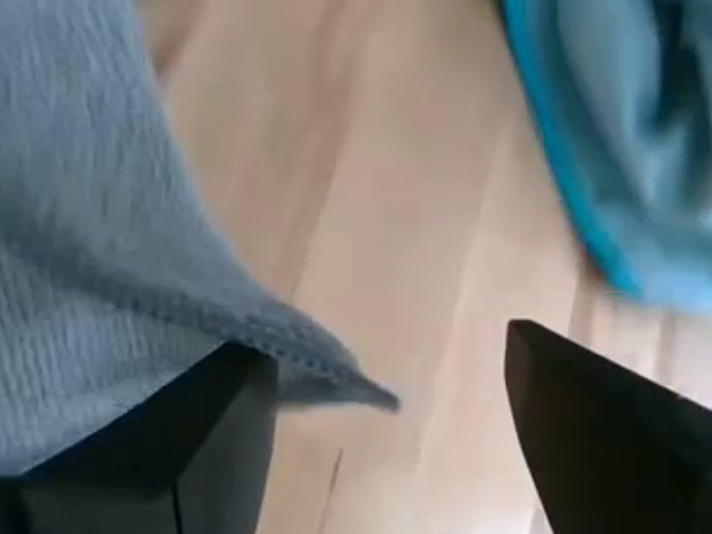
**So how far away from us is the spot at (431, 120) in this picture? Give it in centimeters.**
18.2 centimeters

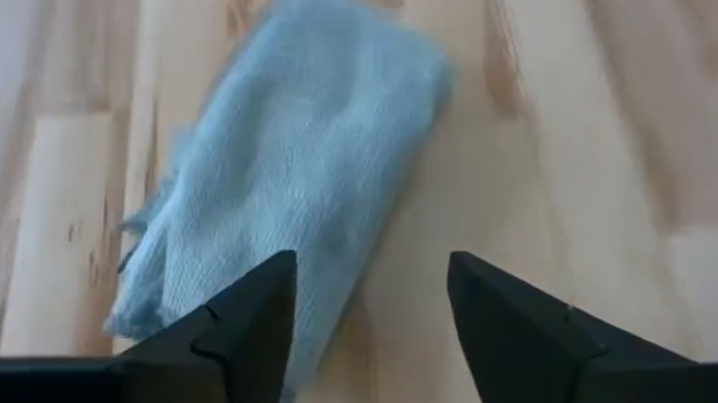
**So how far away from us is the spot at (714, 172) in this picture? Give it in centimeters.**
19.1 centimeters

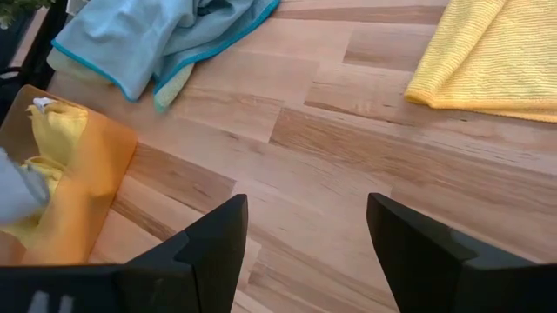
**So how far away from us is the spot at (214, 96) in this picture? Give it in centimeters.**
31.9 centimeters

